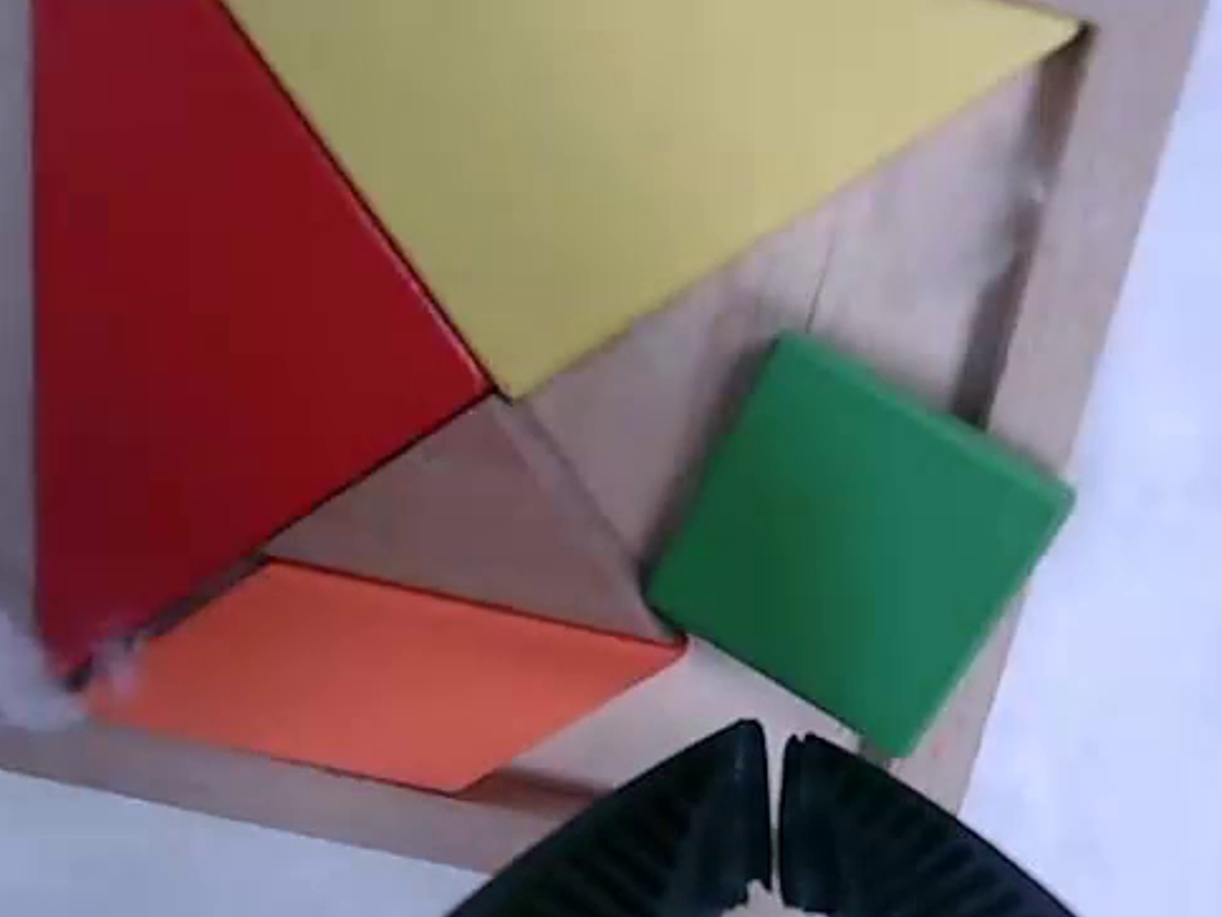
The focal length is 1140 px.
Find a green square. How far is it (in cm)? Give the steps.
Pixel: (859, 544)
Opposite edges: (703, 452), (991, 630)
Size in the image = √((991 − 703)² + (630 − 452)²) = 339 px
True size ≈ 4.0 cm
Depth = focal length × true size / size in the image = 1140 × 4.0 / 339 = 13.5 cm
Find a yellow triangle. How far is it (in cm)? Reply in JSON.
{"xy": [647, 140], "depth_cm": 12.1}
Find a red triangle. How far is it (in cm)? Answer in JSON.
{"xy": [218, 322], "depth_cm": 12.6}
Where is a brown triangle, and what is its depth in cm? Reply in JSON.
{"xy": [483, 511], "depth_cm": 13.4}
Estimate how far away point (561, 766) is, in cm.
15.4
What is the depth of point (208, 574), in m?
0.136
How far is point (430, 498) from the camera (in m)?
0.134
